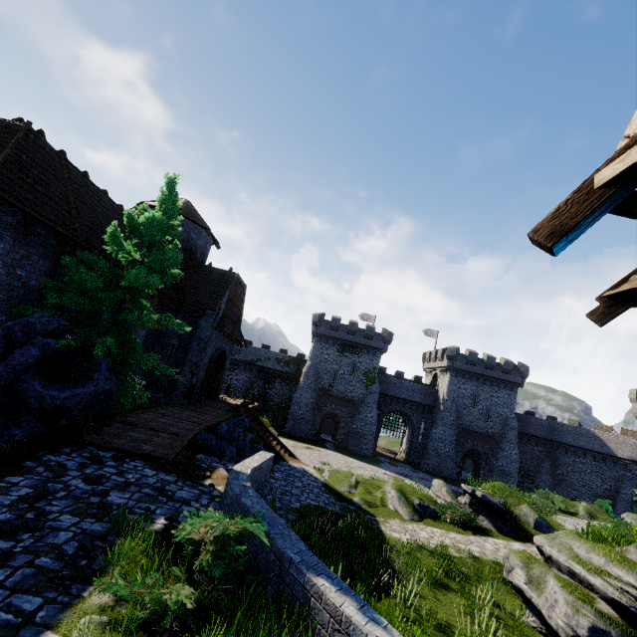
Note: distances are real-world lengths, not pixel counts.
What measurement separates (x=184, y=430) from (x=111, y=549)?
8.44 m

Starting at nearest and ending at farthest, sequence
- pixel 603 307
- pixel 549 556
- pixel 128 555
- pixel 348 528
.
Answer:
1. pixel 128 555
2. pixel 603 307
3. pixel 549 556
4. pixel 348 528

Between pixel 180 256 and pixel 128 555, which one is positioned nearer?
pixel 128 555

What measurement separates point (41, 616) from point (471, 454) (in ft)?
164

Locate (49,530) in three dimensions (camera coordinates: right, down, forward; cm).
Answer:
(-427, 337, 505)

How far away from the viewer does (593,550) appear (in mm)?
8742

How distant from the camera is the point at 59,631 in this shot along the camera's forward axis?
11.4ft

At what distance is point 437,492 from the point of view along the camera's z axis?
738 inches

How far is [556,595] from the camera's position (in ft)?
27.3

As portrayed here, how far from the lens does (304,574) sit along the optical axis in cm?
454

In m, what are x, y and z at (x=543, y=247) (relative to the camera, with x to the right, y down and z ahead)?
(1.48, -0.47, 2.10)

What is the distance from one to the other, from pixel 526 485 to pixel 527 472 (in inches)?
67.4

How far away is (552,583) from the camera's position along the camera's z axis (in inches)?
336

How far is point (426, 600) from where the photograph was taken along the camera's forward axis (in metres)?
8.67

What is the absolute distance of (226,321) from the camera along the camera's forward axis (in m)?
21.3

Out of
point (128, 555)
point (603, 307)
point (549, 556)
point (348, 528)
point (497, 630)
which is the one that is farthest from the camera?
point (348, 528)

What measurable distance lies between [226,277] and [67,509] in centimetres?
1740

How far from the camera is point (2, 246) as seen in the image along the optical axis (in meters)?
9.39

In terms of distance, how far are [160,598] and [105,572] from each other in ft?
4.08

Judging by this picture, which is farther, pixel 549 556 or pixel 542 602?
pixel 549 556

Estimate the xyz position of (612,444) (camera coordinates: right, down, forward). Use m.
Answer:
(36.07, 15.44, 39.06)

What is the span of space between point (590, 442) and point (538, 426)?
18.6 ft

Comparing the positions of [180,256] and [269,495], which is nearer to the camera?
[269,495]
